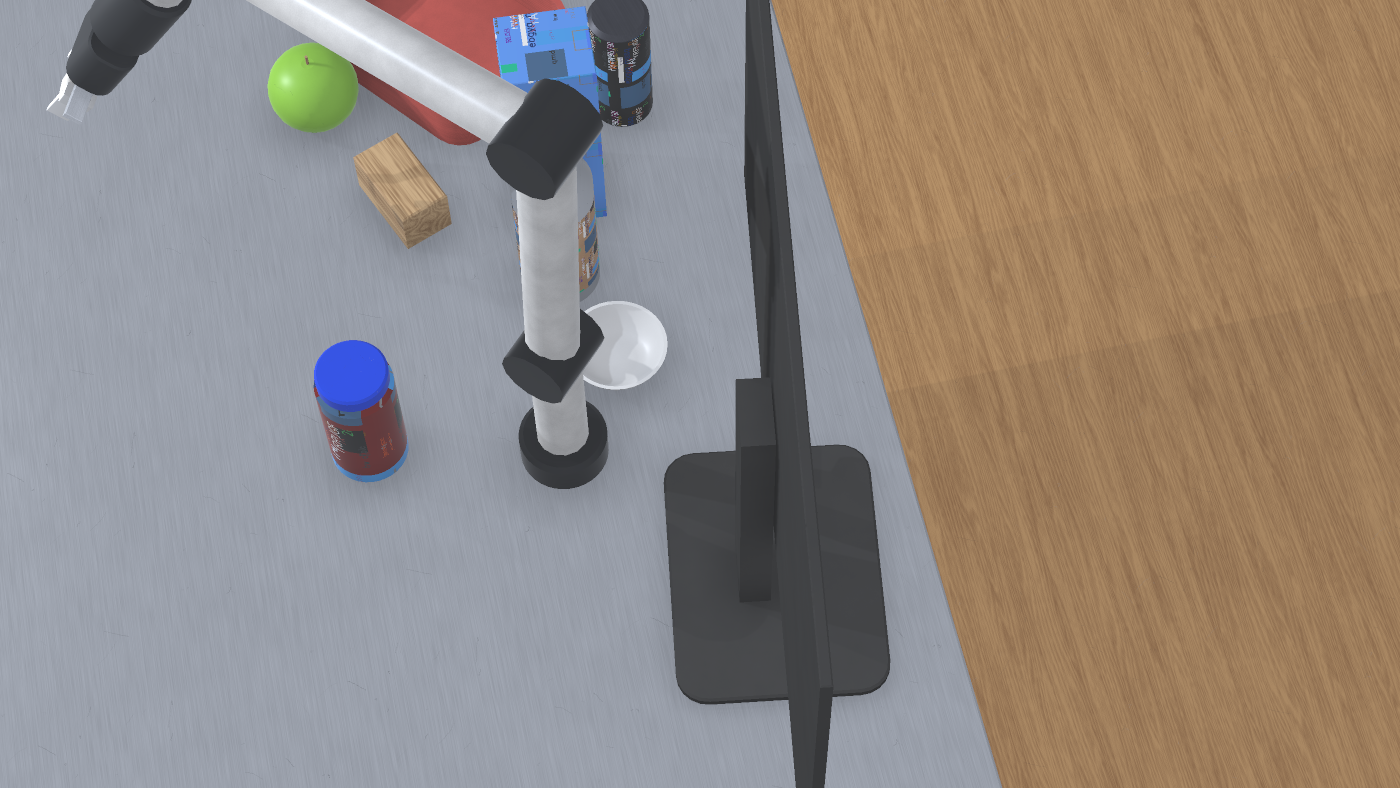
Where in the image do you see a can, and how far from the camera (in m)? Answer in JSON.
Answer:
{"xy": [622, 60], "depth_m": 2.304}

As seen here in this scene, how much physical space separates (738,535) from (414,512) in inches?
11.42

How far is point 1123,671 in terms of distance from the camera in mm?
3021

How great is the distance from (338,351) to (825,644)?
654 millimetres

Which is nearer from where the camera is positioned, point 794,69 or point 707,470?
point 707,470

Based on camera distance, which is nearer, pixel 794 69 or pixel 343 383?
pixel 343 383

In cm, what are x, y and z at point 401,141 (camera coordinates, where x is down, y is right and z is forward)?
(-21.8, -25.7, 233.5)

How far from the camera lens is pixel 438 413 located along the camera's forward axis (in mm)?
2261

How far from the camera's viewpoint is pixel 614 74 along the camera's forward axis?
2.323 m

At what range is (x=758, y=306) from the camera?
6.915 feet

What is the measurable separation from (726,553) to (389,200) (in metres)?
0.427

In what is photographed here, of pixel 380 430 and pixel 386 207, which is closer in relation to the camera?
pixel 380 430

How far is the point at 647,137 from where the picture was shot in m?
2.391

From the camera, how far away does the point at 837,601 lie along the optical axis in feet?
7.103

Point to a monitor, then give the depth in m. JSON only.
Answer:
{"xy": [779, 491], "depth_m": 1.951}

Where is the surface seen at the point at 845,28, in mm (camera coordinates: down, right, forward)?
(-465, 185, 3445)

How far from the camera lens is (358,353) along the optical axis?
6.995 ft

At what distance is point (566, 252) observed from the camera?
1.927m

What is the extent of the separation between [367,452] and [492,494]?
0.113 metres
